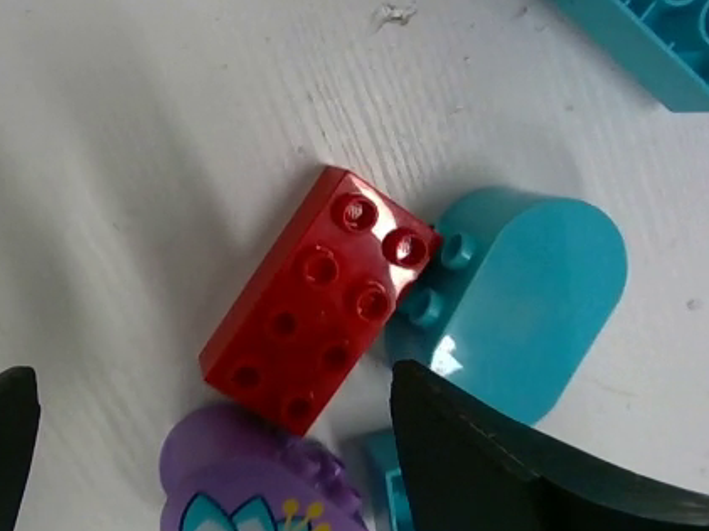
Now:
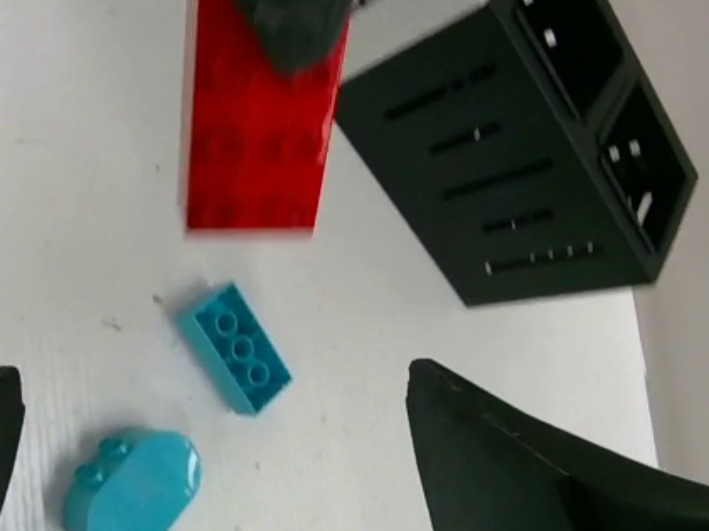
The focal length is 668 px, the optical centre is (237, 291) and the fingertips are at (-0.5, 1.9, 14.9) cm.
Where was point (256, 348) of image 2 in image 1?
out of view
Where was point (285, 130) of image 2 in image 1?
out of view
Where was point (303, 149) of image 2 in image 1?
out of view
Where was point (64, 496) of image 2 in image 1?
[387, 345]
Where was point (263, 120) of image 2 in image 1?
out of view
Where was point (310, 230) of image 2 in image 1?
out of view
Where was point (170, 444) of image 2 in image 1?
[552, 223]
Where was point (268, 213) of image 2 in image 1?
out of view
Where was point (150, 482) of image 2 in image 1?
[528, 302]
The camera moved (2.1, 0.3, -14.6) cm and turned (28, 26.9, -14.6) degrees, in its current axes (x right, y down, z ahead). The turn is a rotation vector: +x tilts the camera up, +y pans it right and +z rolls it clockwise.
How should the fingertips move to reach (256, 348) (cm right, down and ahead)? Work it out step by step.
Same point in image 1: out of view, so can't triangulate
Estimated depth ≈ 35.6 cm
Right of the camera = (x - centre x) × depth / focal length = (256 - 237) × 35.6 / 668 = 1.0 cm
Down from the camera = (y - centre y) × depth / focal length = (348 - 291) × 35.6 / 668 = 3.0 cm
Offset = (right, down, depth) - fingertips = (1.0, 3.0, 35.6) - (-0.5, 1.9, 14.9) = (1.5, 1.1, 20.7) cm
Between the fingers? no
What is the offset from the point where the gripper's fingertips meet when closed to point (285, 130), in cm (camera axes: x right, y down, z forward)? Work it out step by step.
Same point in image 1: out of view, so can't triangulate
Estimated depth ≈ 14.0 cm
Right of the camera = (x - centre x) × depth / focal length = (285 - 237) × 14.0 / 668 = 1.0 cm
Down from the camera = (y - centre y) × depth / focal length = (130 - 291) × 14.0 / 668 = -3.4 cm
Offset = (right, down, depth) - fingertips = (1.0, -3.4, 14.0) - (-0.5, 1.9, 14.9) = (1.5, -5.3, -0.9) cm
Between the fingers? no
